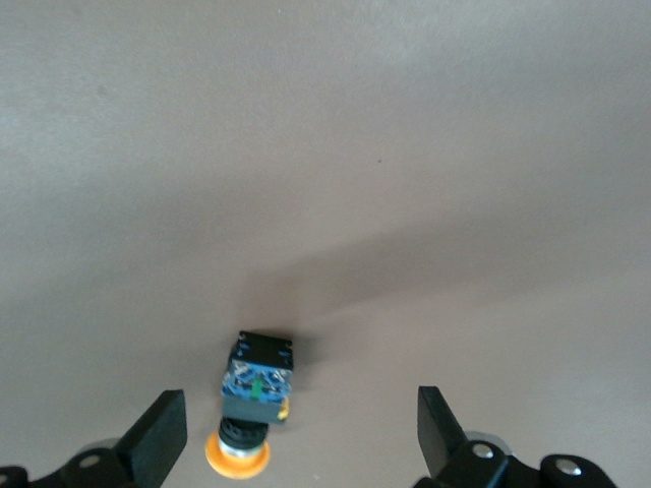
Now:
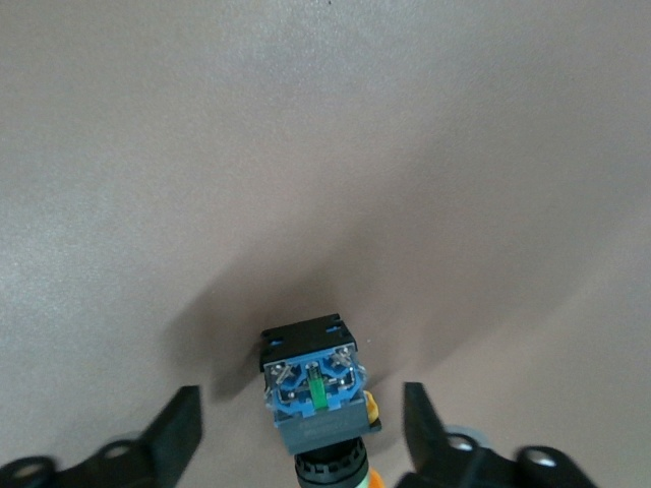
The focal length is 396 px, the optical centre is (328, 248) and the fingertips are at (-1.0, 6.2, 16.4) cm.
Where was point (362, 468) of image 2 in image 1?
[261, 440]
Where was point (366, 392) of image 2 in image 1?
[285, 398]
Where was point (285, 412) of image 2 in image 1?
[231, 391]
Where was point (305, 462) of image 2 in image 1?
[228, 422]
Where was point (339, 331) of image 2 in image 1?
[286, 358]
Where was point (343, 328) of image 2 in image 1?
[289, 356]
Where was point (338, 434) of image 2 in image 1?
[256, 417]
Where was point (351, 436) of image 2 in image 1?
[263, 421]
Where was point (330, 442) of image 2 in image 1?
[249, 419]
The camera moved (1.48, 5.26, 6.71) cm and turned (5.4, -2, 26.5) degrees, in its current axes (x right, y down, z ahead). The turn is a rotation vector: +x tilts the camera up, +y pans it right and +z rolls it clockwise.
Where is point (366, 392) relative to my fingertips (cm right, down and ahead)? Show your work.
Same point in image 1: (285, 398)
Lens distortion: small
Without the rotation = (285, 398) rotated by (-5.4, 2, -26.5) degrees = (380, 442)
Parallax in y = 442 - 392 = 50 px
Pixels from centre = 442 - 248 = 194 px
Depth = (focal length · move down - pixels from centre · move ahead) / parallax = (396 · 5.26 - 194 · 6.71) / 50 = (2082.96 - 1301.74) / 50 = 781.22 / 50 = 15.6 cm
Right of the camera = (x - centre x) · depth / focal length = (366 - 328) · 15.6 / 396 = 1.5 cm
Down from the camera = (y - centre y) · depth / focal length = (392 - 248) · 15.6 / 396 = 5.7 cm
Offset = (right, down, depth) - fingertips = (1.5, 5.7, 15.6) - (-1.0, 6.2, 16.4) = (2.5, -0.5, -0.8) cm
Would closing now pinch that exact spot? maybe
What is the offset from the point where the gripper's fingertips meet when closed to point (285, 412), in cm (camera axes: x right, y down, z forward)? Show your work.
Same point in image 1: (231, 391)
Lens distortion: small
Without the rotation = (231, 391) rotated by (-5.4, 2, -26.5) degrees = (326, 459)
Parallax in y = 459 - 412 = 47 px
Pixels from centre = 459 - 248 = 211 px
Depth = (focal length · move down - pixels from centre · move ahead) / parallax = (396 · 5.26 - 211 · 6.71) / 47 = (2082.96 - 1415.81) / 47 = 667.15 / 47 = 14.2 cm
Right of the camera = (x - centre x) · depth / focal length = (285 - 328) · 14.2 / 396 = -1.5 cm
Down from the camera = (y - centre y) · depth / focal length = (412 - 248) · 14.2 / 396 = 5.9 cm
Offset = (right, down, depth) - fingertips = (-1.5, 5.9, 14.2) - (-1.0, 6.2, 16.4) = (-0.5, -0.3, -2.2) cm
Would closing now pinch that exact spot? yes
